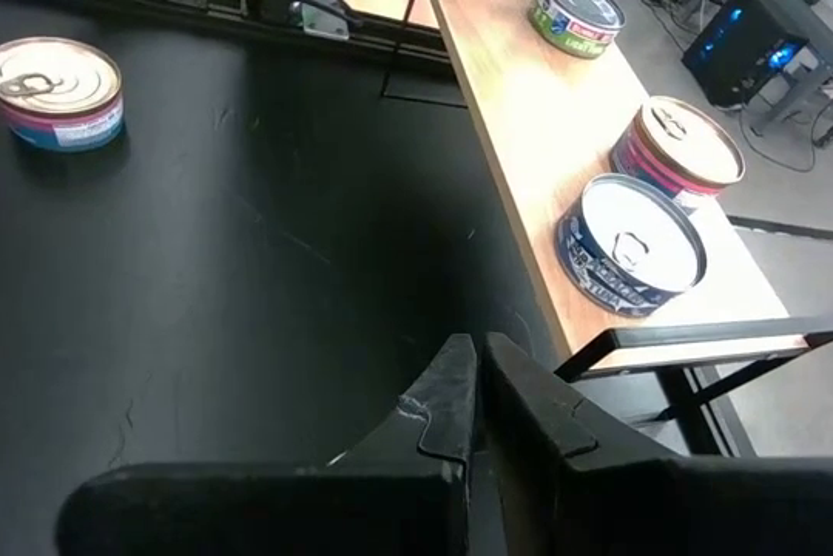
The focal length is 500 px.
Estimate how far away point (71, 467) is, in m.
0.283
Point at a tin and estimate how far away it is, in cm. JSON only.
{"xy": [51, 77], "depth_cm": 37.4}
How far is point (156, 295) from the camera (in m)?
0.355
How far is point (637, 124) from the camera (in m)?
0.351
